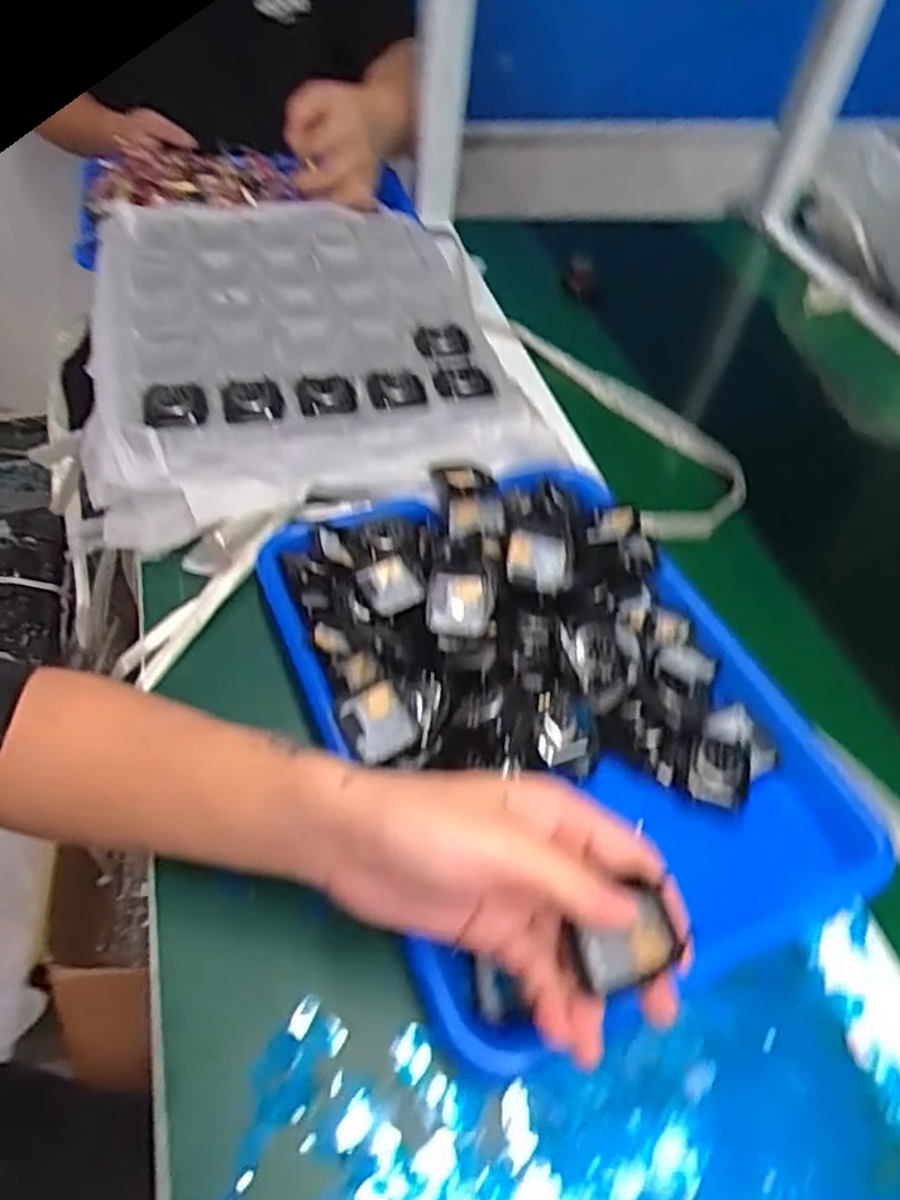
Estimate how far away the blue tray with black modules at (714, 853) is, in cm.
45.3
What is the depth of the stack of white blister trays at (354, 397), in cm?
63.6
